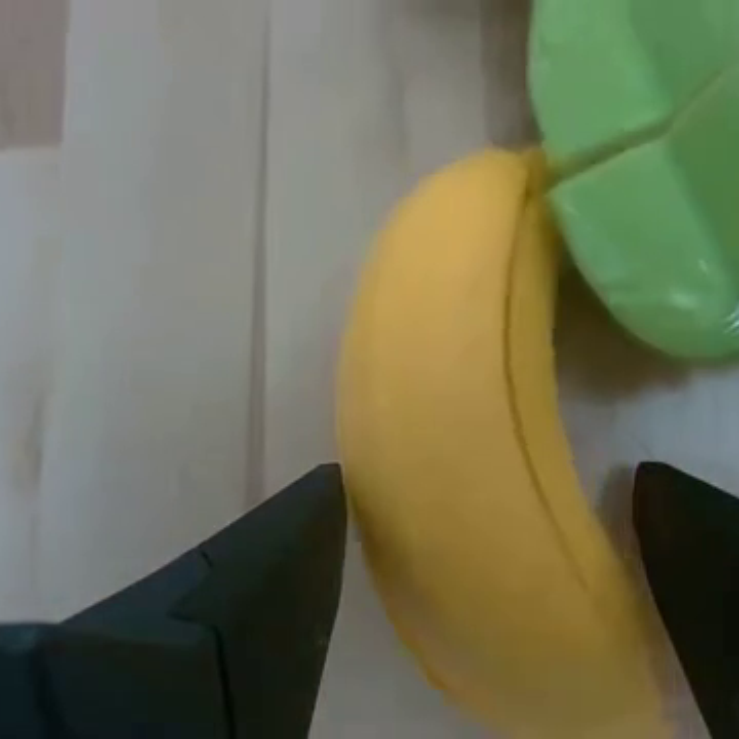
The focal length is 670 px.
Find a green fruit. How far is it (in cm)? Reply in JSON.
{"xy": [735, 136], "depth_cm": 8.8}
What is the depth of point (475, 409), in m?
0.091
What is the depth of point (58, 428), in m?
0.127
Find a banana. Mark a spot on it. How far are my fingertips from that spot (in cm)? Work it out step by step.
Where the fingertips would meet: pixel (495, 487), depth ≈ 10.9 cm
Banana: pixel (506, 586), depth ≈ 8.9 cm
Ahead = object depth - fingertip depth = 8.9 - 10.9 = -2.0 cm
Right of the fingertips ≈ -0.1 cm
Down from the fingertips ≈ 1.0 cm
Distance = √(ahead² + right² + down²) = √((-2.0)² + (-0.1)² + 1.0²) = 2.2 cm
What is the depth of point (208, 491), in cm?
12.2
